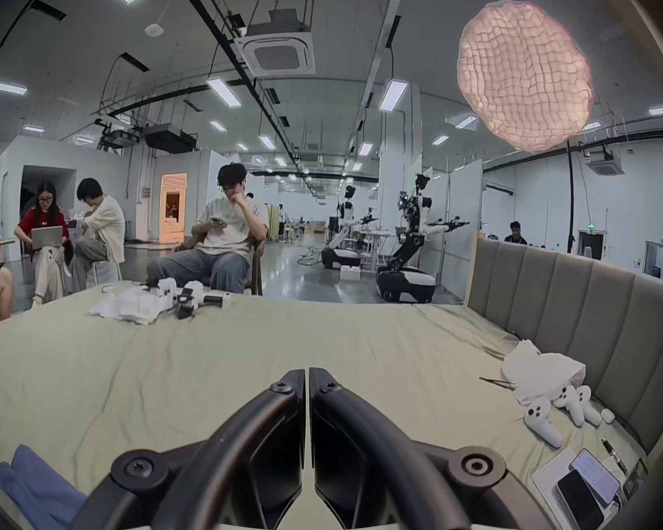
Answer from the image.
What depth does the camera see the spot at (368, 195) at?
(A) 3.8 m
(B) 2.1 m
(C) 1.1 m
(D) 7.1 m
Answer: D
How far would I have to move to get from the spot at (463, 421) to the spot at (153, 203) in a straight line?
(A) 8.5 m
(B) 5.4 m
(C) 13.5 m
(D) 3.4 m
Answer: A
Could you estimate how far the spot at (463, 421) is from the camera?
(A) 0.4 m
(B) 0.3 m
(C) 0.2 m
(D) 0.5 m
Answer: A
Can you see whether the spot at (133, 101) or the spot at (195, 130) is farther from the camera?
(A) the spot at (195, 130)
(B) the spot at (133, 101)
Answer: A
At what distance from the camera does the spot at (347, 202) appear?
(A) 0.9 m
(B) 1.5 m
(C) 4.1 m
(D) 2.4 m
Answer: C
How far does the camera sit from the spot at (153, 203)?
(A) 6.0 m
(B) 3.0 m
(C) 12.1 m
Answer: A
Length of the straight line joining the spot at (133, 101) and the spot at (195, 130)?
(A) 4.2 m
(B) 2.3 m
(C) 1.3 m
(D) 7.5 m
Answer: B
